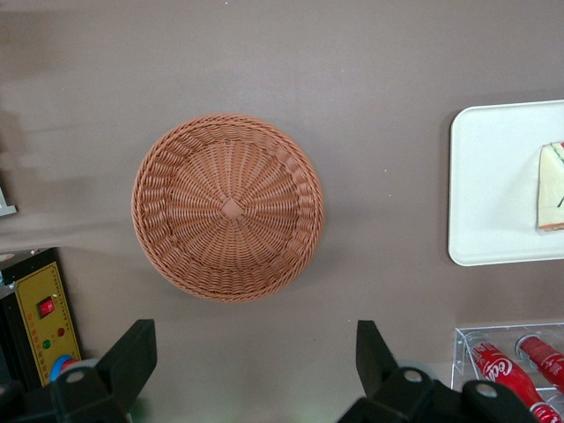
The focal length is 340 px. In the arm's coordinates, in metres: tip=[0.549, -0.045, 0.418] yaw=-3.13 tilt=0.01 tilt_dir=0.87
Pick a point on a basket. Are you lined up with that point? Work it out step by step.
Basket: pixel (228, 208)
Going straight down, the gripper lands at: (277, 204)
Offset right in the image ≈ -0.081 m
Offset up in the image ≈ -0.005 m
Image right, in the arm's axes = (cos(yaw), sin(yaw)) = (cos(-3.13), sin(-3.13)) = (-1.000, -0.012)
Image up, in the arm's axes = (-sin(yaw), cos(yaw)) = (0.012, -1.000)
Move = offset right × image right + offset up × image up = -0.081 × (-1.000, -0.012) + (-0.005) × (0.012, -1.000) = (0.081, 0.006) m
Goal = tip + move = (0.549, -0.045) + (0.081, 0.006) = (0.630, -0.039) m
Distance to move = √(0.081² + 0.006²) = 0.081 m
Lined up (within 0.02 m)? 0.081 ≥ 0.02, so no
